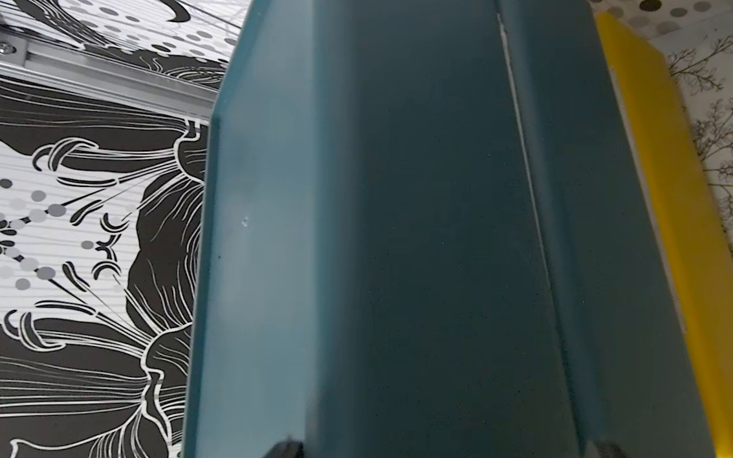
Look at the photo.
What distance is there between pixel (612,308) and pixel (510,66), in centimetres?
8.8 centimeters
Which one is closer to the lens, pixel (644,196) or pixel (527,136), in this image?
pixel (527,136)
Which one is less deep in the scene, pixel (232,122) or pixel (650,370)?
pixel (650,370)
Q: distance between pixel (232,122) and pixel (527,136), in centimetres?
16.0 centimeters
